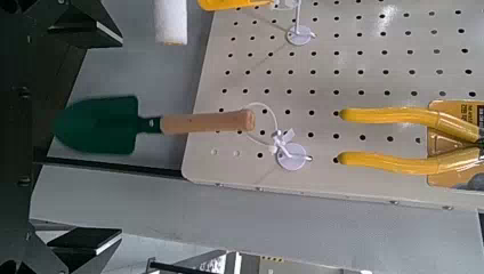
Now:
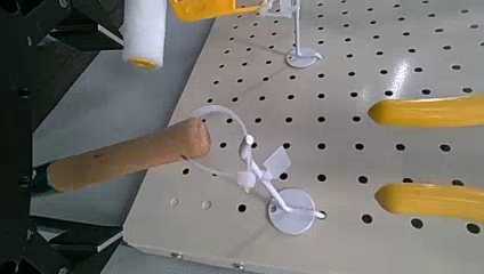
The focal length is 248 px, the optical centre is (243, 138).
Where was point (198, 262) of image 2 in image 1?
[232, 187]
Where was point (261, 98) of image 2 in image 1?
[268, 72]
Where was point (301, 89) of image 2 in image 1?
[299, 65]
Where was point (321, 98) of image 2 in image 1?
[313, 74]
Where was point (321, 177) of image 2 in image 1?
[310, 134]
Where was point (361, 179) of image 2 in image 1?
[335, 136]
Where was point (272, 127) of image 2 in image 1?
[277, 97]
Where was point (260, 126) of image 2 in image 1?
[268, 95]
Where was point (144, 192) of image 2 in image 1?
[190, 145]
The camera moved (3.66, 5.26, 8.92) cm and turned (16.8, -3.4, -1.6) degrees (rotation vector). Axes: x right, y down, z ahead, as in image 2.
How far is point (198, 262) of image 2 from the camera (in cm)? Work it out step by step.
In image 1: (232, 187)
Lens distortion: small
With the camera's turn undone = (232, 187) rotated by (-16.8, 3.4, 1.6) degrees = (244, 269)
Shift in x = 244 − 198 = 46 px
Pixels from centre = 244 − 243 = 1 px
Depth = (focal length × move right − pixels from centre × move ahead) ÷ shift = (248 × 3.66 − 1 × 8.92) ÷ 46 = (907.68 − 8.92) ÷ 46 = 898.76 ÷ 46 = 19.5 cm
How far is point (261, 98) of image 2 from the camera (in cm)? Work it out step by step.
In image 1: (268, 72)
Lens distortion: small
With the camera's turn undone = (268, 72) rotated by (-16.8, 3.4, 1.6) degrees = (283, 147)
Shift in y = 147 − 98 = 49 px
Pixels from centre = 147 − 138 = 9 px
Depth = (focal length × move down − pixels from centre × move ahead) ÷ shift = (248 × 5.26 − 9 × 8.92) ÷ 49 = (1304.48 − 80.28) ÷ 49 = 1224.2 ÷ 49 = 25.0 cm
